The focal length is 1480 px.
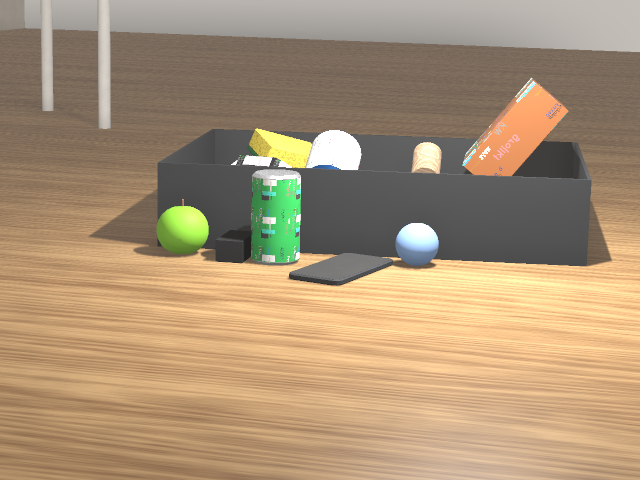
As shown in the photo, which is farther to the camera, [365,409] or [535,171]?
[535,171]

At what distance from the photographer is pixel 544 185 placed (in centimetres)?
201.0

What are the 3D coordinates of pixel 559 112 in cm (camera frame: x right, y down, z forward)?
(34.5, -18.4, 213.1)

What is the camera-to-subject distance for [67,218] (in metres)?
2.289

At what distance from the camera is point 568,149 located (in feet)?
7.840

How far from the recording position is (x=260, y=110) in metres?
3.830

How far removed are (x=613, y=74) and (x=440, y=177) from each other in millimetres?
3325

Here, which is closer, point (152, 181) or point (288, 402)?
point (288, 402)

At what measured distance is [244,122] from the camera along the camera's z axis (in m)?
3.566

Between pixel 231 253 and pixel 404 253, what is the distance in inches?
9.18

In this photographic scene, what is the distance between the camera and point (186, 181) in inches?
81.52

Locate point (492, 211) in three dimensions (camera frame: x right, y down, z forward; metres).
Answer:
(0.237, -0.039, 2.026)

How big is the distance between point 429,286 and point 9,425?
0.716 meters

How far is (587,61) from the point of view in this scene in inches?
227.58

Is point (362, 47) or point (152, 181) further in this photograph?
point (362, 47)

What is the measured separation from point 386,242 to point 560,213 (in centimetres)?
24.2

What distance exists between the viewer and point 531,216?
6.629 ft
